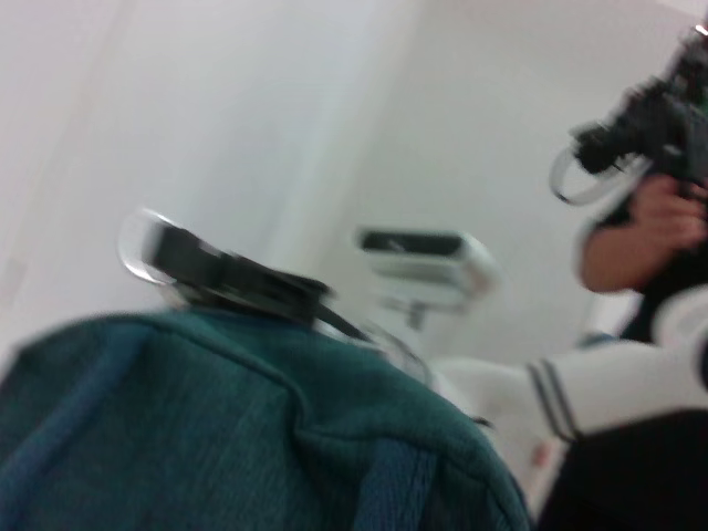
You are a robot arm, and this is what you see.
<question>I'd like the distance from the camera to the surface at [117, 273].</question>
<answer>76.0 centimetres</answer>
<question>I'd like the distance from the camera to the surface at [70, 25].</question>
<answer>53.9 centimetres</answer>
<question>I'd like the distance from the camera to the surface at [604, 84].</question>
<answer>131.8 centimetres</answer>
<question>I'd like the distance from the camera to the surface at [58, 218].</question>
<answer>62.5 centimetres</answer>
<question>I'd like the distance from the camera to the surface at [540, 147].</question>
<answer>137.1 centimetres</answer>
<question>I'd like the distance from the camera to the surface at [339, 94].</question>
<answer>116.3 centimetres</answer>
